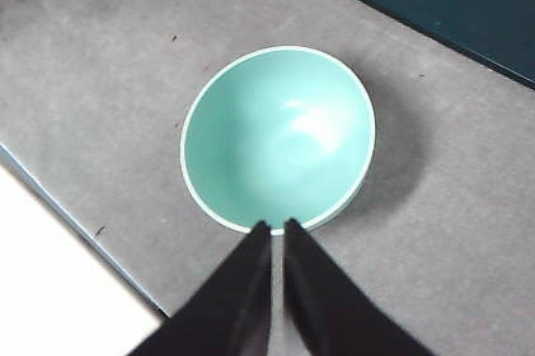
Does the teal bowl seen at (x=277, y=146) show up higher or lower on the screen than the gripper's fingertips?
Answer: The teal bowl seen at (x=277, y=146) is higher in the 2D image.
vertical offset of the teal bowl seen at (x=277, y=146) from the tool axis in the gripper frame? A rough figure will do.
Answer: Go 10 cm down.
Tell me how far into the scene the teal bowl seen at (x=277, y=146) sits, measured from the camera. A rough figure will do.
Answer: About 39 cm from the camera.
